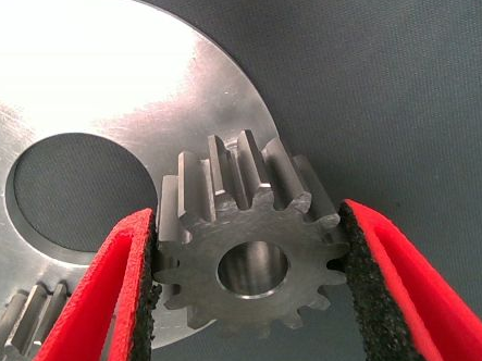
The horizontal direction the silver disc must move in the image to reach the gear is right.
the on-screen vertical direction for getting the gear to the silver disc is up
